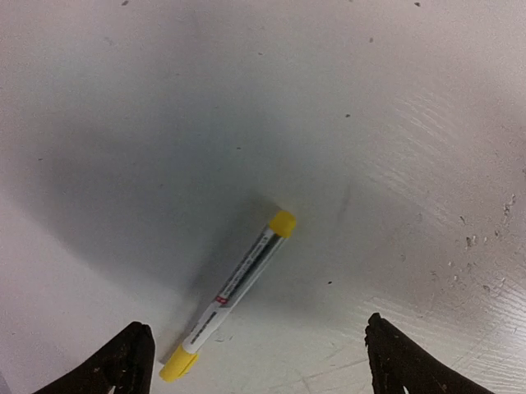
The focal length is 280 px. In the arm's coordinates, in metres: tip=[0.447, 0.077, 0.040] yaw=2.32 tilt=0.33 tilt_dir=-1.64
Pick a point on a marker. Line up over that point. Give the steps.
Marker: pixel (280, 227)
Spot straight below the gripper: (281, 282)
Error right in the image ≈ -0.001 m
Error up in the image ≈ 0.030 m
Image right, in the arm's axes = (cos(yaw), sin(yaw)) = (cos(2.32), sin(2.32)) = (-0.681, 0.732)
Image up, in the arm's axes = (-sin(yaw), cos(yaw)) = (-0.732, -0.681)
Move = error right * image right + error up * image up = -0.001 * (-0.681, 0.732) + 0.030 * (-0.732, -0.681) = (-0.021, -0.021) m
Target = tip + move = (0.447, 0.077) + (-0.021, -0.021) = (0.426, 0.056) m
Distance to move = sqrt((-0.021)^2 + (-0.021)^2) = 0.030 m
Already lined up (within 0.02 m)? 0.030 >= 0.02, so no
